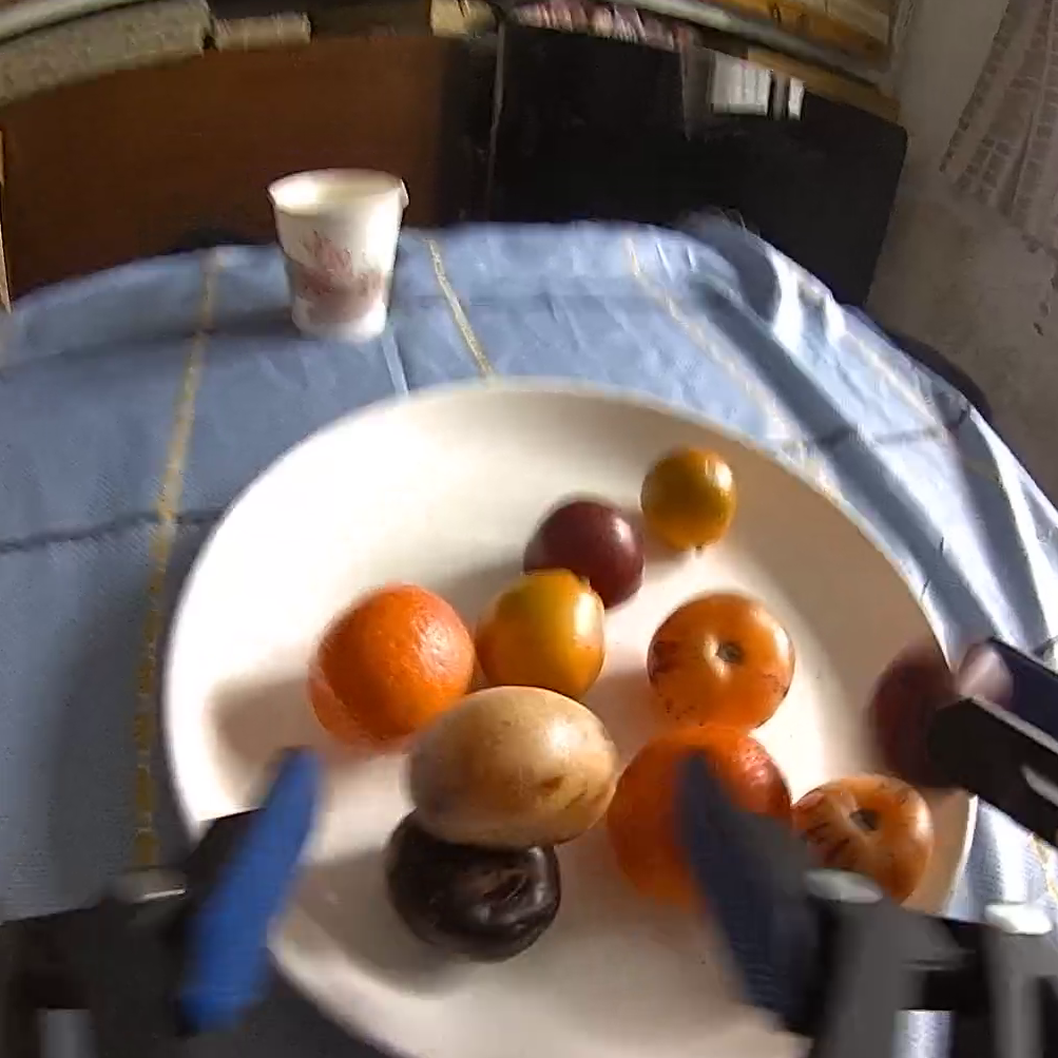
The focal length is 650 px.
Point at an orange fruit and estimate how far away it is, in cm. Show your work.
Location: (395, 659)
Edge pixels: (320, 722), (455, 611)
Span in the image = sqrt((455 - 320)^2 + (722 - 611)^2) = 175 px
Real span ≈ 4.5 cm
Depth = focal length * real span / span in the image = 650 * 4.5 / 175 = 16.7 cm
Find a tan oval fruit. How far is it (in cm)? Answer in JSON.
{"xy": [517, 765], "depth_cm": 11.6}
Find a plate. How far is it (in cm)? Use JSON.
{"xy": [622, 1007], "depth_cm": 13.9}
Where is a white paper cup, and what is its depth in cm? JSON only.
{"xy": [335, 217], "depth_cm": 28.1}
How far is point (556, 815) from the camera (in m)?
0.120
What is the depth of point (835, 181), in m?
1.050
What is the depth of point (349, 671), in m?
0.156
